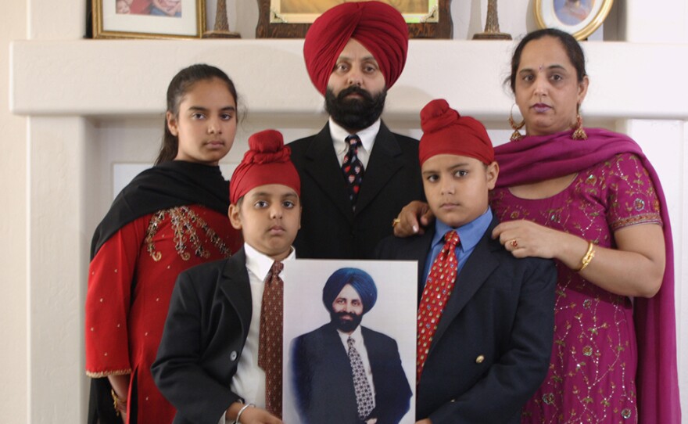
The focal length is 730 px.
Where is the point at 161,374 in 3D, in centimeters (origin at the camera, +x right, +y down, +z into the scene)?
(-38, 34, 153)

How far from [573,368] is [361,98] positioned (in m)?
0.85

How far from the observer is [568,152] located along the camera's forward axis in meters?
1.74

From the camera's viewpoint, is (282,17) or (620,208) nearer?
(620,208)

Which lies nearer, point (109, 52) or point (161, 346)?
point (161, 346)

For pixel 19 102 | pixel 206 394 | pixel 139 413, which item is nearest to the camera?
pixel 206 394

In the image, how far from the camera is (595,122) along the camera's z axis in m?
2.62

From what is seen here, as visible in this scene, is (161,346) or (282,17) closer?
(161,346)

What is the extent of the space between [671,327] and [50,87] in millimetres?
2027

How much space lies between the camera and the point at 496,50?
2.48m

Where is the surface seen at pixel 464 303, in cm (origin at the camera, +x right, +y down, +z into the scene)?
(25, 19, 150)

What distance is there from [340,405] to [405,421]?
13cm

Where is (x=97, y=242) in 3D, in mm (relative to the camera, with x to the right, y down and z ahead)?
(-676, 85, 2010)

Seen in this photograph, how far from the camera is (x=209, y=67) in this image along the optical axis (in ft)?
6.65

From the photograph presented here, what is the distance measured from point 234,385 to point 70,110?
1.35 meters

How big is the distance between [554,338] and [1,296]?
1.96 metres

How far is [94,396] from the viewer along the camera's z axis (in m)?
2.08

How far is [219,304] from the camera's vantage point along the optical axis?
1556mm

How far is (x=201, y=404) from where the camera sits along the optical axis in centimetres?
147

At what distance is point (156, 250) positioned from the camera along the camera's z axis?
1.95m

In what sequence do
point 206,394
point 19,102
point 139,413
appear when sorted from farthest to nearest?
point 19,102 > point 139,413 > point 206,394

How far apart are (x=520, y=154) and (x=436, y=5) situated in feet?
3.03

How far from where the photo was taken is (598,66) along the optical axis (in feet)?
8.11
